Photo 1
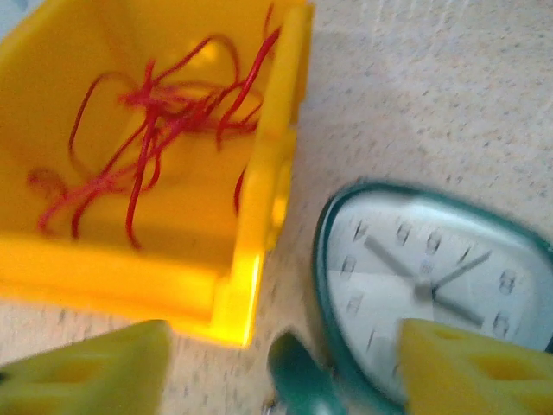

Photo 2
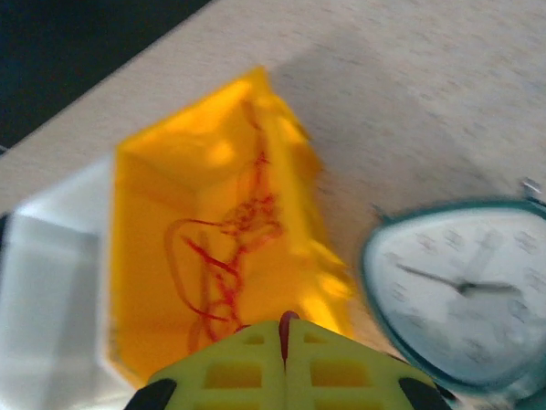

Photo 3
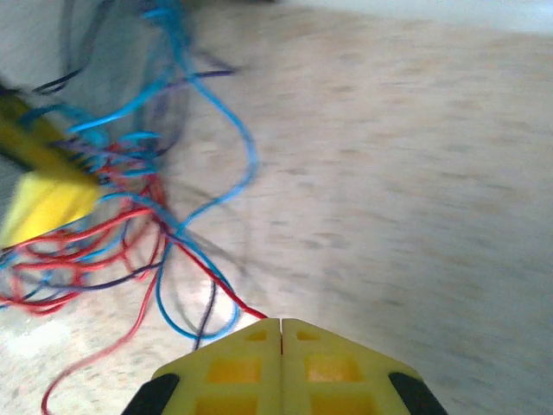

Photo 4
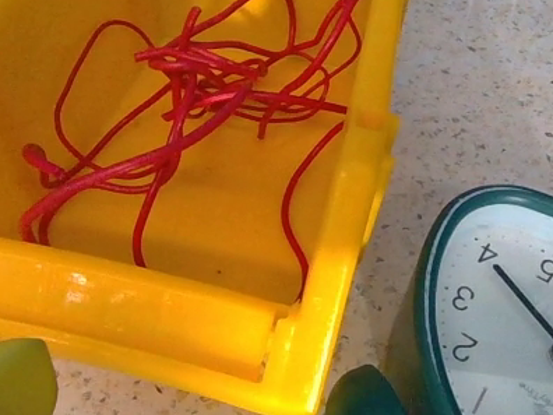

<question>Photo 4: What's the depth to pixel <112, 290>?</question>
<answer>5.6 inches</answer>
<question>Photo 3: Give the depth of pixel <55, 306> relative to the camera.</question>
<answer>7.0 inches</answer>
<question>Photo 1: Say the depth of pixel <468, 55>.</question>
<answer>10.3 inches</answer>
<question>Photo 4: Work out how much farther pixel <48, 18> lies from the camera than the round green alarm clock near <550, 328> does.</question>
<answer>1.6 inches</answer>
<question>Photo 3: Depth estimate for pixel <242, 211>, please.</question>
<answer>5.2 inches</answer>
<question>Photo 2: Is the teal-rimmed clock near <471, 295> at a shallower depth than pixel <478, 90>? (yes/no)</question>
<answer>yes</answer>
